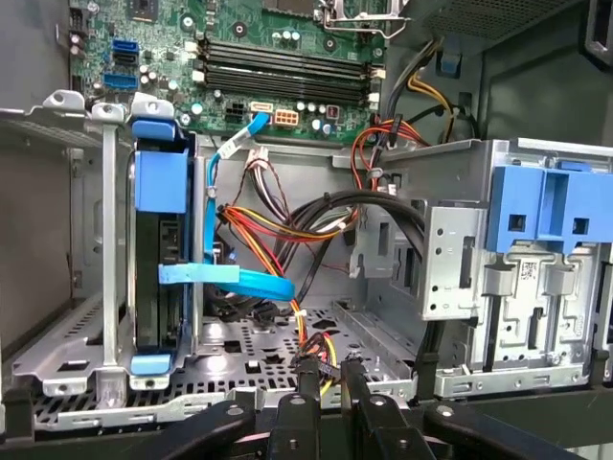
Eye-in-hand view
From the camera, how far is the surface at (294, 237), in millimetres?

around 269 mm

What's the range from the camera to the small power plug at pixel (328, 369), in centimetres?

around 18.0 cm

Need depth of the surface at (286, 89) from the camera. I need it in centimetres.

around 30.8 cm

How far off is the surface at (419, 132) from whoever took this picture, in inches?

around 14.2 in

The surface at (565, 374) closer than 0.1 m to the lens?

no

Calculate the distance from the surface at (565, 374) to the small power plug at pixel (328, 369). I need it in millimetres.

around 151 mm

